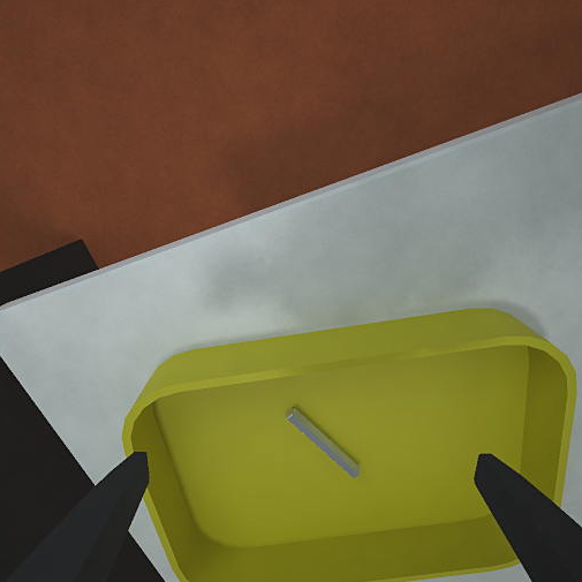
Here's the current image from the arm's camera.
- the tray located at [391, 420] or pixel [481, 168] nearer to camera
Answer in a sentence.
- Pixel [481, 168] is closer.
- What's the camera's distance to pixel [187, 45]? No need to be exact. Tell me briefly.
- About 77 cm.
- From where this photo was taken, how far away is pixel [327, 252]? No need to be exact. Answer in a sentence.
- The camera is 20 cm from pixel [327, 252].
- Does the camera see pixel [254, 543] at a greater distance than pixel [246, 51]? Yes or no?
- No.
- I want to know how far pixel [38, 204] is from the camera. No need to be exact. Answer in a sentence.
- That's 88 cm.
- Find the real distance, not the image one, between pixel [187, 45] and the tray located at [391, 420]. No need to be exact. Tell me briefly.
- Roughly 85 cm in a straight line.
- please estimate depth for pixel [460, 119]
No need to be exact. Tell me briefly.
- Around 83 cm.
